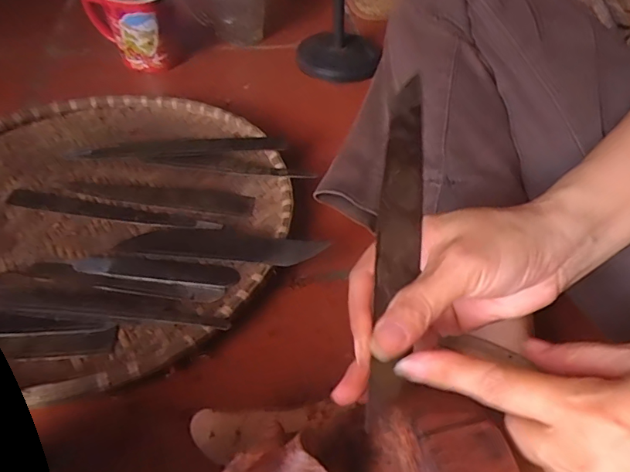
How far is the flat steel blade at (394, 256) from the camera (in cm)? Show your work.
Edges: (405, 84), (389, 413)
Physical size ≈ 16.5 cm
Apparent size = sqrt((405 - 389)^2 + (413 - 84)^2) = 329 px
Focal length ≈ 490 px
Distance from the camera = focal length * physical size / apparent size = 490 * 16.5 / 329 = 24.6 cm
